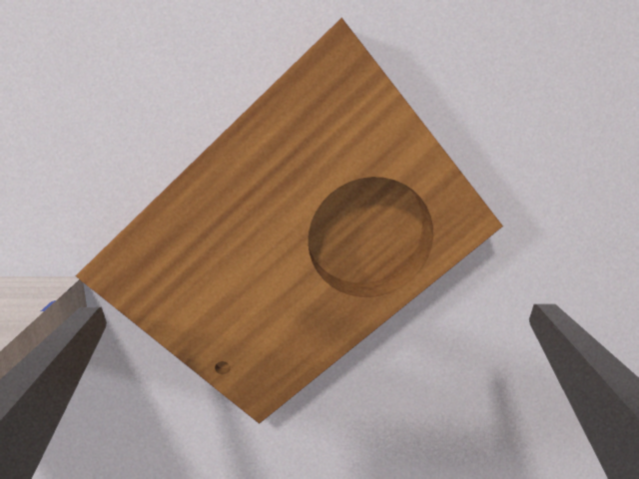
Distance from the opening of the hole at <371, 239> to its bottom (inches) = 0.5 in
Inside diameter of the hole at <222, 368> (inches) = 0.2 in
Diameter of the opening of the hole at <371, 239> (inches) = 1.6 in
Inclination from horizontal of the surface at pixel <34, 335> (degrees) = 90°
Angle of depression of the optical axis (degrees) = 71°
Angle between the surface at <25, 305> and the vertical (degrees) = 0°
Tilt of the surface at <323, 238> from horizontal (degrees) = 0°
